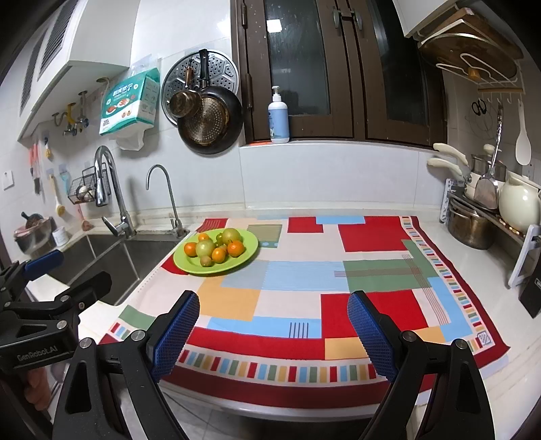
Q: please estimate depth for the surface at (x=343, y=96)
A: roughly 21.7 inches
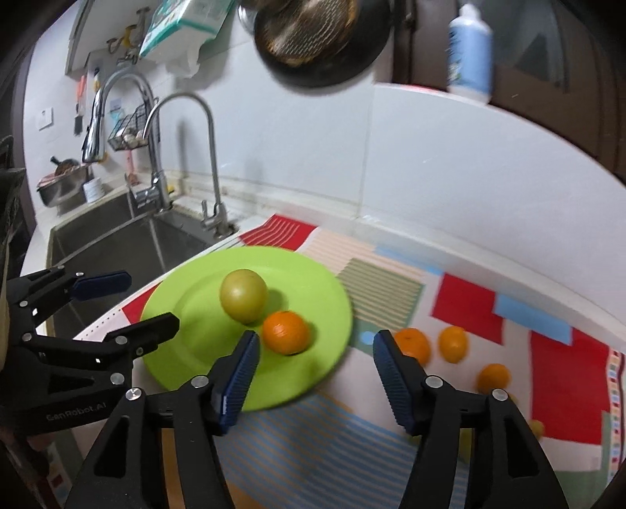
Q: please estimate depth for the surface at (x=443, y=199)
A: roughly 11.0 inches
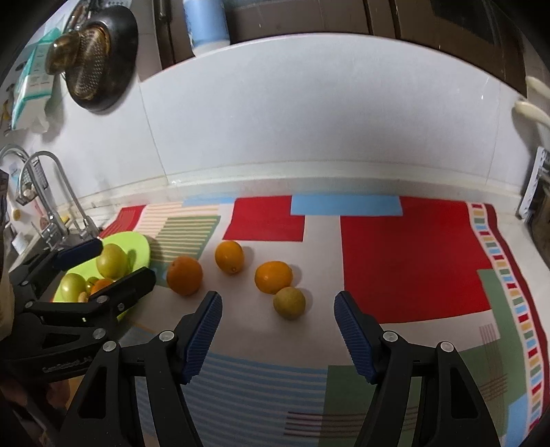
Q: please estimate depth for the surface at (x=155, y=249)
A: roughly 10.9 inches
